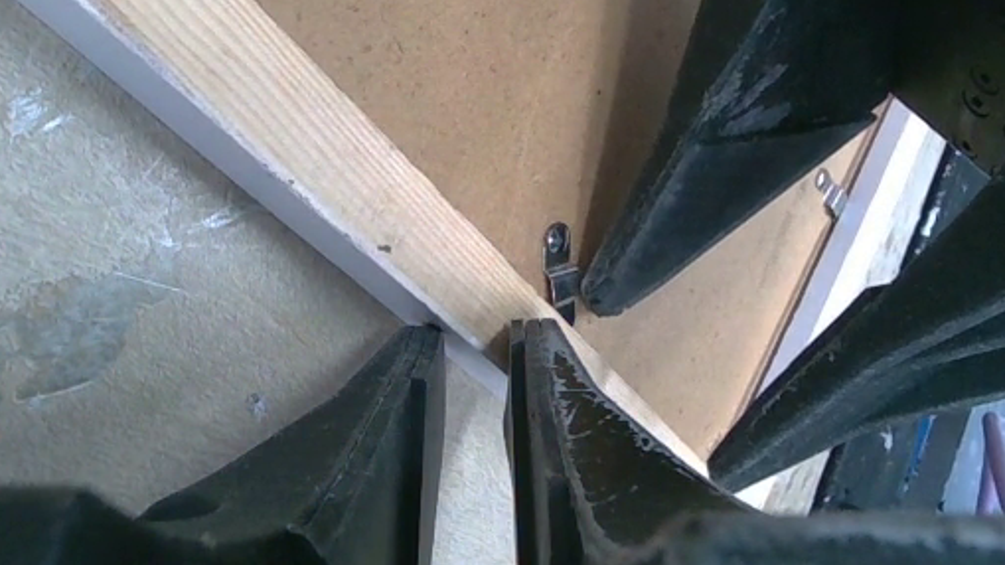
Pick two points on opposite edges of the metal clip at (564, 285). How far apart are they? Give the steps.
Physical size ≈ 2.1 cm
Edge pixels: (552, 223), (571, 322)
Apparent size = √((571 − 552)² + (322 − 223)²) = 101 px
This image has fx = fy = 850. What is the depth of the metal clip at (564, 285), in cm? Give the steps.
Distance from the camera = focal length × physical size / apparent size = 850 × 2.1 / 101 = 17.7 cm
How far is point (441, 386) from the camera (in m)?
0.138
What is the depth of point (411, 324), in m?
0.139
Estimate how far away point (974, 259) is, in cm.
11.1
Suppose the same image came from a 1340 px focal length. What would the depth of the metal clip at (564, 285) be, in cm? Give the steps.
Distance from the camera = focal length × physical size / apparent size = 1340 × 2.1 / 101 = 27.9 cm
